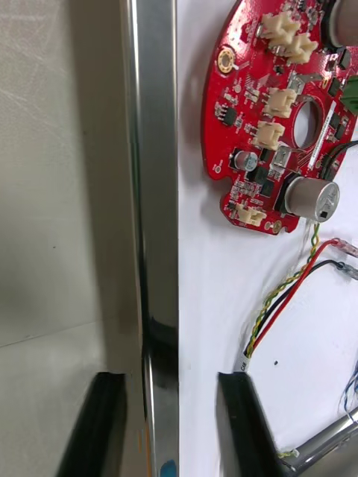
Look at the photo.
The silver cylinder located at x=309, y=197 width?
2.1 cm
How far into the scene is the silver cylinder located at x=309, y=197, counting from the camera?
11.5 cm
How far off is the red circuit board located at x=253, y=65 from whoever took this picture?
9.7 cm
